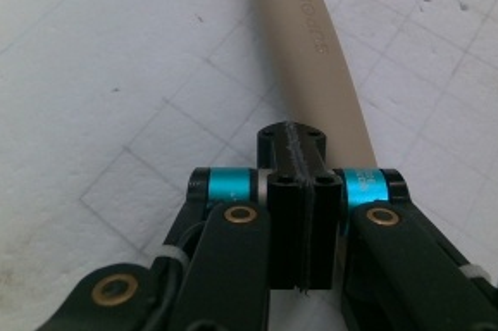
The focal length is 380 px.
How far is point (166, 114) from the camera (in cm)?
11.9
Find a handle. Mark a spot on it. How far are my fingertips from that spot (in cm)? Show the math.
Where the fingertips would meet: at (283, 162), depth ≈ 11.4 cm
Handle: at (298, 30), depth ≈ 9.9 cm
Forward = object depth − fingertip depth = 9.9 − 11.4 = -1.5 cm
Right of the fingertips ≈ 0.3 cm
Down from the fingertips ≈ -3.6 cm
Total distance = √(forward² + right² + down²) = √((-1.5)² + 0.3² + (-3.6)²) = 3.9 cm
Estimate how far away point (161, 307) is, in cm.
5.2
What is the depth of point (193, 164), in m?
0.11
